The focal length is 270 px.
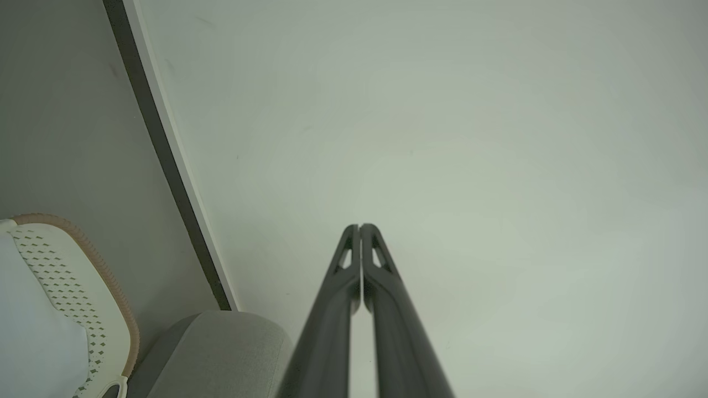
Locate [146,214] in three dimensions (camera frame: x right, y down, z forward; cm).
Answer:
(-49.5, 0.9, 62.4)

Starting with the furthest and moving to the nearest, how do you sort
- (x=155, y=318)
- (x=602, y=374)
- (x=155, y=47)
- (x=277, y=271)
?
1. (x=602, y=374)
2. (x=277, y=271)
3. (x=155, y=318)
4. (x=155, y=47)

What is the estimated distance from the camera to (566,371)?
3.690ft

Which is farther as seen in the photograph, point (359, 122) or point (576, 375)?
point (576, 375)

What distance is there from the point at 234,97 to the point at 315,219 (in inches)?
13.88

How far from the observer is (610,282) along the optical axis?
847 mm

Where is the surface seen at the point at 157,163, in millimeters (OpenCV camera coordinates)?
(-492, -117, 659)

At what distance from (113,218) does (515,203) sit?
3.084ft

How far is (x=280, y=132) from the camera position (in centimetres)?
62.6

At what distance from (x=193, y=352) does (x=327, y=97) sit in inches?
24.98

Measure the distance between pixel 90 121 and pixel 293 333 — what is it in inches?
33.77

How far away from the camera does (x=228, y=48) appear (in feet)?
1.763

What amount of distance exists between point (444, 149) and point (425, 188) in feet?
0.358

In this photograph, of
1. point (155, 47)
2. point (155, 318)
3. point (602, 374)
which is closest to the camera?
point (155, 47)

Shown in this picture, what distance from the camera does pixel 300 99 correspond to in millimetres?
587

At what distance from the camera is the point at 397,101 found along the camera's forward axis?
23.10 inches

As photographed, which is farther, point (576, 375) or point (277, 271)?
point (576, 375)

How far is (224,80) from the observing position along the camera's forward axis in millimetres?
569

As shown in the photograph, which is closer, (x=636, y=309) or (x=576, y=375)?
(x=636, y=309)

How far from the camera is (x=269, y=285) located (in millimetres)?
885

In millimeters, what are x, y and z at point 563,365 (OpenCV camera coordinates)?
(889, 664, 1104)

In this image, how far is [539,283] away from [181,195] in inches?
43.45

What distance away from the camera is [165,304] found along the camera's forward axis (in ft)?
2.248
